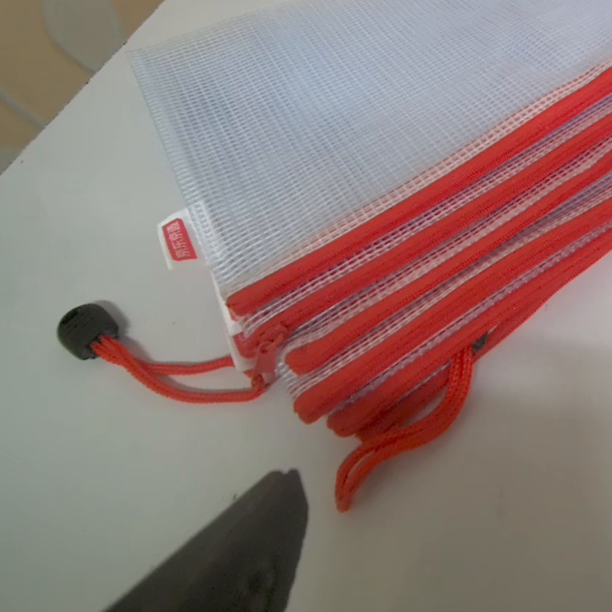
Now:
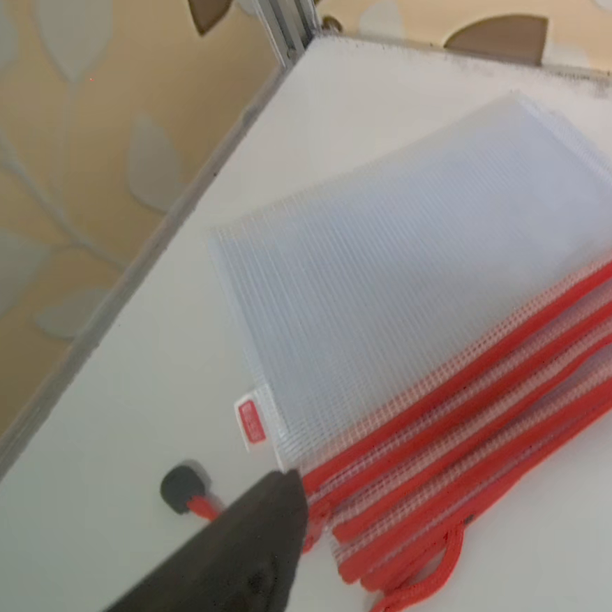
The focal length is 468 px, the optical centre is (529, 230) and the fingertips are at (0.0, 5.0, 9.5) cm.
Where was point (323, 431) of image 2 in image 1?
[274, 245]
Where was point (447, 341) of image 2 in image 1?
[441, 143]
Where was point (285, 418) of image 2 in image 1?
[224, 235]
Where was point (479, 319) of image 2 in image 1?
[481, 116]
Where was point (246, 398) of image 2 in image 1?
[173, 217]
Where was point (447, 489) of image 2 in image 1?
[445, 304]
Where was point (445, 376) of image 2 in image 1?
[438, 175]
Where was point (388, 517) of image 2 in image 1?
[363, 340]
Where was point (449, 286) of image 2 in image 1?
[441, 92]
